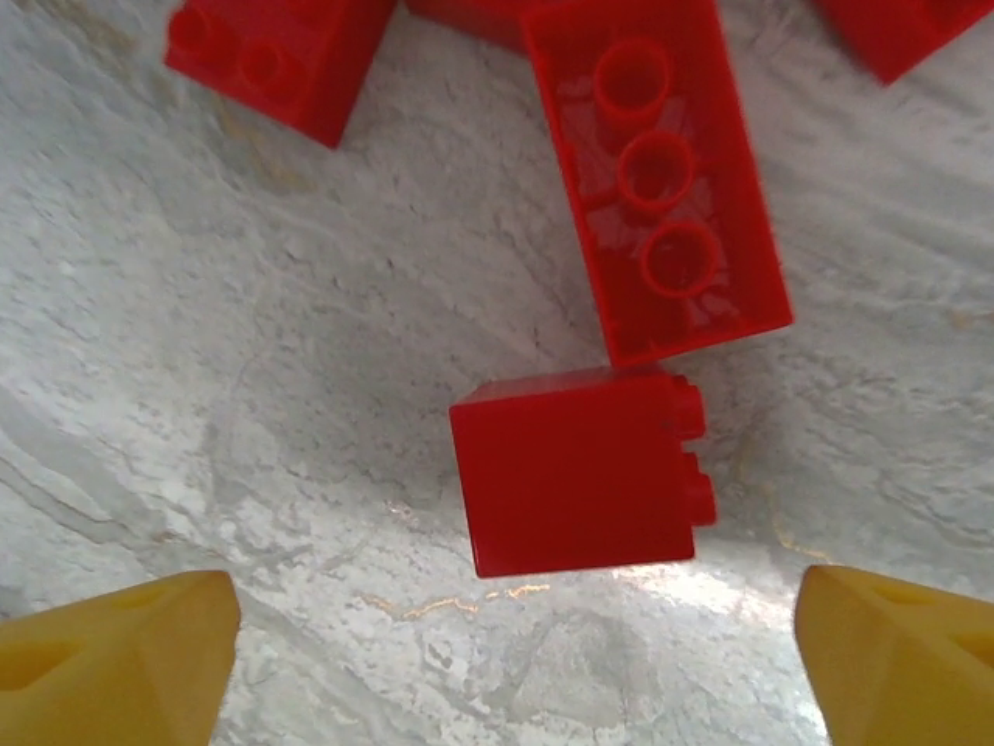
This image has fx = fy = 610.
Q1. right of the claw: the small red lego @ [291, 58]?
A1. no

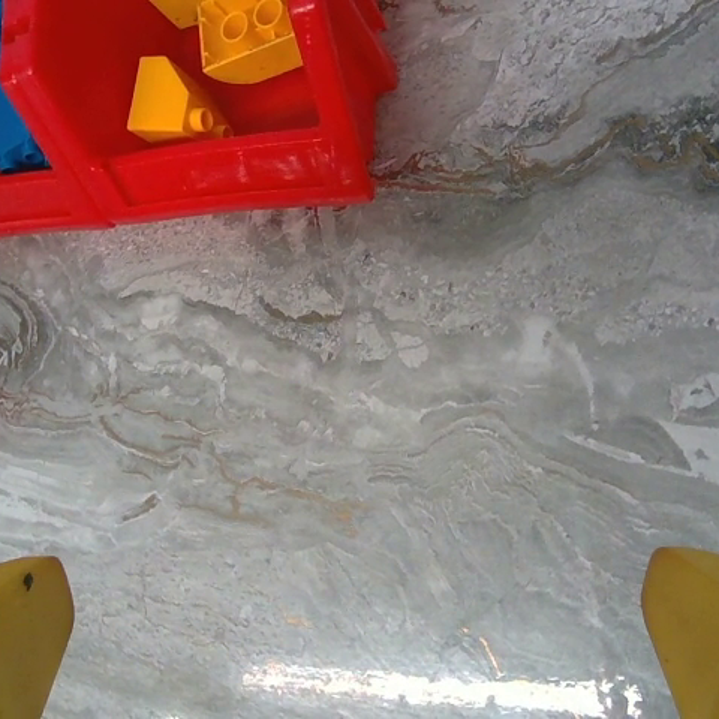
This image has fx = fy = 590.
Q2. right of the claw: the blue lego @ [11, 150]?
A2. no

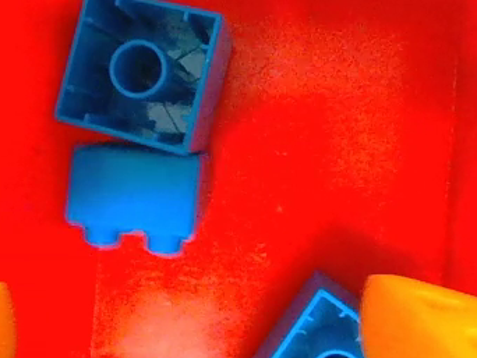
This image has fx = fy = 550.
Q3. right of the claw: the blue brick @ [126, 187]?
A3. no

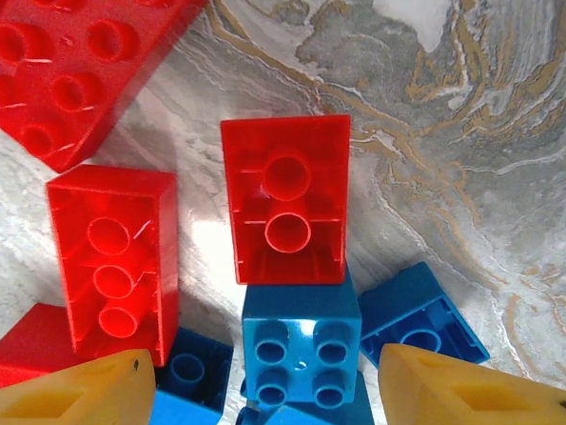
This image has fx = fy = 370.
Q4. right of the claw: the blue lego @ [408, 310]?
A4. yes

